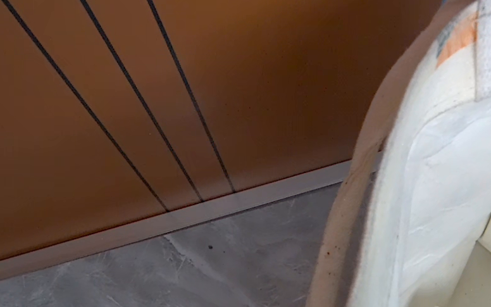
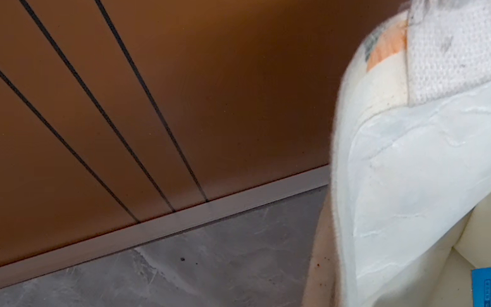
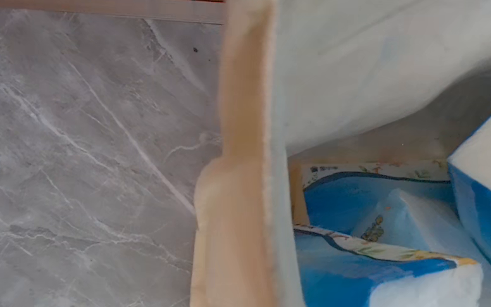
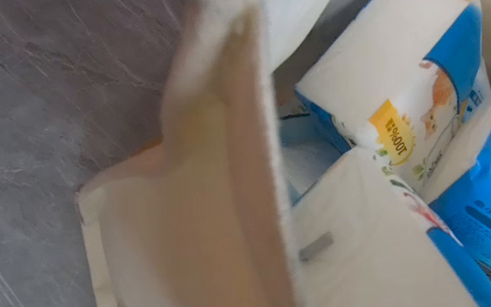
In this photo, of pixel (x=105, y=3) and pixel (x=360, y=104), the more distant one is pixel (x=105, y=3).
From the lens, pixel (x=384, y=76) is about 16.2 cm away.
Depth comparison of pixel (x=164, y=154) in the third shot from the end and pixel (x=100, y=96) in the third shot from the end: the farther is pixel (x=164, y=154) in the third shot from the end.
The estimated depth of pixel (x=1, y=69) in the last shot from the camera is 35.7 cm.
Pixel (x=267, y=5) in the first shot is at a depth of 31.2 cm.
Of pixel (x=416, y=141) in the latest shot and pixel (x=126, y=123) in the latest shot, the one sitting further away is pixel (x=126, y=123) in the latest shot.
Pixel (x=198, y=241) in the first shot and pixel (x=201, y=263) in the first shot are 2.3 cm apart.
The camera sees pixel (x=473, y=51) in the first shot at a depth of 13.7 cm.
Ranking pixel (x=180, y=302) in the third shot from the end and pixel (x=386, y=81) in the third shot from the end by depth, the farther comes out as pixel (x=180, y=302) in the third shot from the end.
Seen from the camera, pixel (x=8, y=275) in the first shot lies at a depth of 45.5 cm.
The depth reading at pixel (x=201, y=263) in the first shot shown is 41.3 cm.
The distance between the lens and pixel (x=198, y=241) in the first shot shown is 42.7 cm.
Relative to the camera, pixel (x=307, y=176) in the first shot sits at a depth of 44.4 cm.
